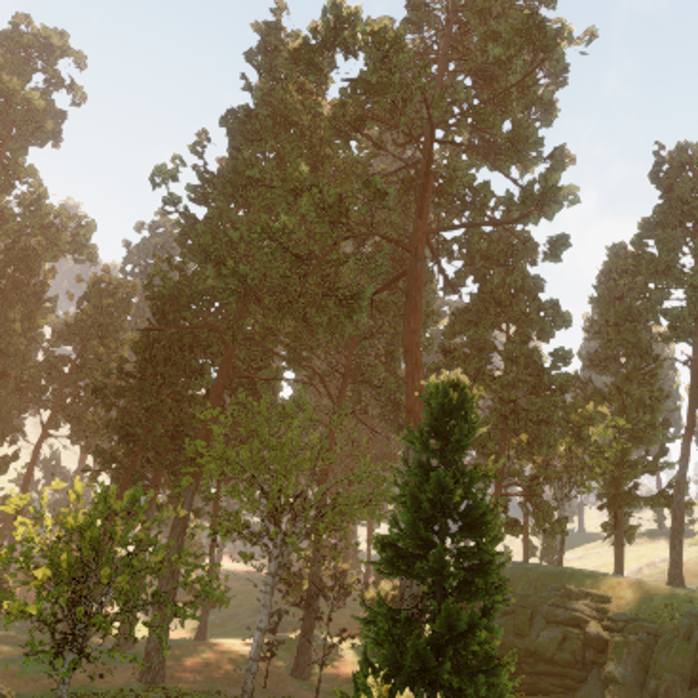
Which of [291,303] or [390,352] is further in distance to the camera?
[390,352]

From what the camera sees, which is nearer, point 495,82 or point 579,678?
point 579,678

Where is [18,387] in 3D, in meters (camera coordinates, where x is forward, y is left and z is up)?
(53.47, 27.79, -3.06)

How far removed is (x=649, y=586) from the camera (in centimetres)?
3541

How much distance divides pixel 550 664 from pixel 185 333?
30584 mm

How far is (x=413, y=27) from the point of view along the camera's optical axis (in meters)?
40.2

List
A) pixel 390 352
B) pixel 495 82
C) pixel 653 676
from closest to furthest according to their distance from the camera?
pixel 653 676 → pixel 495 82 → pixel 390 352

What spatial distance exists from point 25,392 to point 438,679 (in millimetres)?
50867

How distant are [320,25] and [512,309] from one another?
1943 cm

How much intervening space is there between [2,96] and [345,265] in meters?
46.1

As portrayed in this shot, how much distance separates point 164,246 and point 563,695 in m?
64.0

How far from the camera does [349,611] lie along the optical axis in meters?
58.8

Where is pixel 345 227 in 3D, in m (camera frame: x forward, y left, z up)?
(35.37, 0.10, 7.19)

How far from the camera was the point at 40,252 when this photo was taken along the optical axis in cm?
5565

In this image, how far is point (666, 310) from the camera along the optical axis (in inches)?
1545

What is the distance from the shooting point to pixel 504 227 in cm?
3688

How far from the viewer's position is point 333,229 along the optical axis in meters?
32.1

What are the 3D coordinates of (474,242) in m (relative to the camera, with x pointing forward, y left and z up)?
(40.04, -8.51, 7.21)

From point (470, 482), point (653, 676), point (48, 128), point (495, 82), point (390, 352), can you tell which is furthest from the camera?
point (48, 128)

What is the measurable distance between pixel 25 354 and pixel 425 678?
49.4m

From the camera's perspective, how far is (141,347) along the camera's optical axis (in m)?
42.1

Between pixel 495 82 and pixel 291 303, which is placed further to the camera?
pixel 495 82

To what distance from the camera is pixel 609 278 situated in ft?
186
